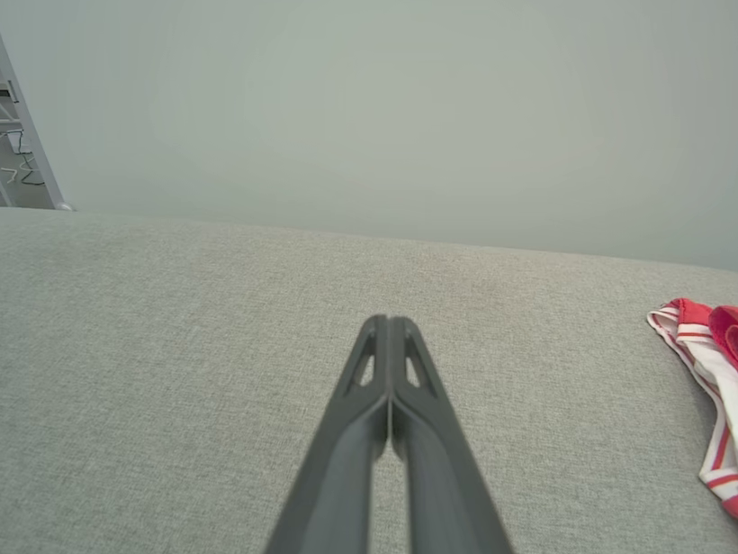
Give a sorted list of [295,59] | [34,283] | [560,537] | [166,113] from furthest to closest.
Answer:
[166,113]
[295,59]
[34,283]
[560,537]

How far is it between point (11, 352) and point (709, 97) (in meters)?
0.727

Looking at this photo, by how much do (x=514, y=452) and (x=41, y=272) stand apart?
40.9cm

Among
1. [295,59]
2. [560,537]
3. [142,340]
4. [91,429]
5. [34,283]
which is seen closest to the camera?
[560,537]

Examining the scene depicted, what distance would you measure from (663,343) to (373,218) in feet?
1.449

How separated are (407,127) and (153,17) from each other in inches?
14.82

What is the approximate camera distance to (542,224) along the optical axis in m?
0.633

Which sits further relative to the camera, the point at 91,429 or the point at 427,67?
the point at 427,67

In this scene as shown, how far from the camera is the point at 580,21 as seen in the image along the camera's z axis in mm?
498

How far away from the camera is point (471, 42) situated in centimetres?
53.3

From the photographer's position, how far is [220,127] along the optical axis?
0.668m

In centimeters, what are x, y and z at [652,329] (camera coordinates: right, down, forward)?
(21.8, 4.0, 33.7)

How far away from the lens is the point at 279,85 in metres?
0.613

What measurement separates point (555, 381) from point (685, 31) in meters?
0.455

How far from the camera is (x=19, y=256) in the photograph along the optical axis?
412 mm

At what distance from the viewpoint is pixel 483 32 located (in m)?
0.524

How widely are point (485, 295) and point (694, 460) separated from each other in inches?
6.97

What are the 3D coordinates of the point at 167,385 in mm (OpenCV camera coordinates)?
(-126, 68, 275)

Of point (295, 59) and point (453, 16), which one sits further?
point (295, 59)

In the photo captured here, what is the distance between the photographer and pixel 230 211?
74.4 centimetres

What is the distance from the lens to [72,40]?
0.651 meters

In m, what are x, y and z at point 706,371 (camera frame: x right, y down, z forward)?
(0.211, 0.059, 0.271)
